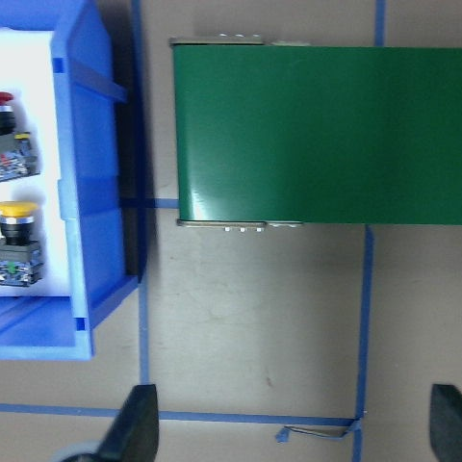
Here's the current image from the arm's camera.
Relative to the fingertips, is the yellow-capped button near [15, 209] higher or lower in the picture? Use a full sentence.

In the picture, the yellow-capped button near [15, 209] appears higher than the fingertips.

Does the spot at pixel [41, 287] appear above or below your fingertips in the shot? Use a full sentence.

The spot at pixel [41, 287] appears above the fingertips in the shot.

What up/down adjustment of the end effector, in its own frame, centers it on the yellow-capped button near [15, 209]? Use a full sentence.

The vertical component of the yellow-capped button near [15, 209]'s offset from the gripper axis, in the wrist image, is 5.0 cm up.

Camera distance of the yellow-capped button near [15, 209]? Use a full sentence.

From the lens, the yellow-capped button near [15, 209] is about 41.1 cm away.

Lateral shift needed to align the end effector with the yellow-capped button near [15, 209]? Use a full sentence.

Seen from the wrist camera, the yellow-capped button near [15, 209] is offset from the fingertips by 24.2 cm to the left.

